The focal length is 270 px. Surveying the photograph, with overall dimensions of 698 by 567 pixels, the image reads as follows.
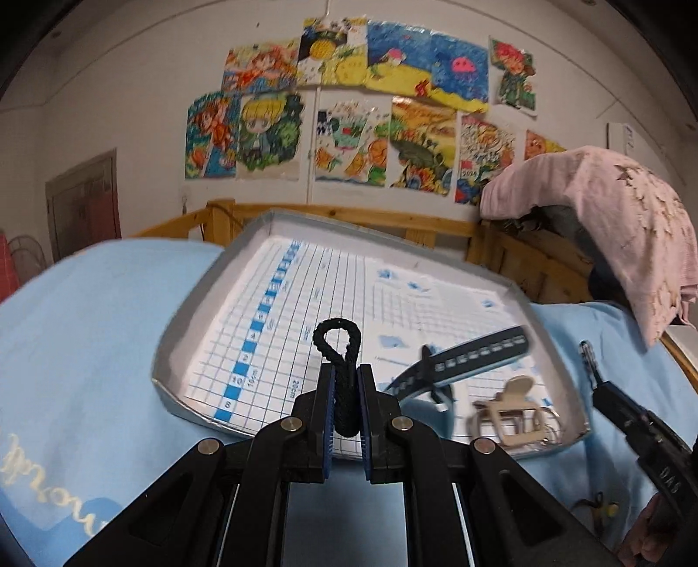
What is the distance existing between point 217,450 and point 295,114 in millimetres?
1040

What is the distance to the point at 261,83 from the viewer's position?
0.718 metres

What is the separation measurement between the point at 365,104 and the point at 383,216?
1.431ft

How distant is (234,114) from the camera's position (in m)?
0.774

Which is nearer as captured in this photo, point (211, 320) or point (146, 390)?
point (146, 390)

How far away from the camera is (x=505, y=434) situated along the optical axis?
0.145 m

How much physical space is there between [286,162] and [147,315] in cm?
88.5

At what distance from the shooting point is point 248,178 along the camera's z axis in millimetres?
902

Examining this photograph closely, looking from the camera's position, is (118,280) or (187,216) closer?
(118,280)

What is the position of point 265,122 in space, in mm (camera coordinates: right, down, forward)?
(-295, -673, 798)

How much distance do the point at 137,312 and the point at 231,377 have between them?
10.3 cm

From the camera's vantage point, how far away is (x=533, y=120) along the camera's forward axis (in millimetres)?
721

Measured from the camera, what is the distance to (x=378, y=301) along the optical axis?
26.1 cm

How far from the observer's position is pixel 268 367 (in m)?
0.178

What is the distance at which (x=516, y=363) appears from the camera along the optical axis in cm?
24.3

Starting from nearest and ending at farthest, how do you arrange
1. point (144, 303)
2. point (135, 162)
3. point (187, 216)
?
point (144, 303)
point (187, 216)
point (135, 162)

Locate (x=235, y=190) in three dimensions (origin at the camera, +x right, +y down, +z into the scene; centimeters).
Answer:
(-42.8, -44.3, 92.0)
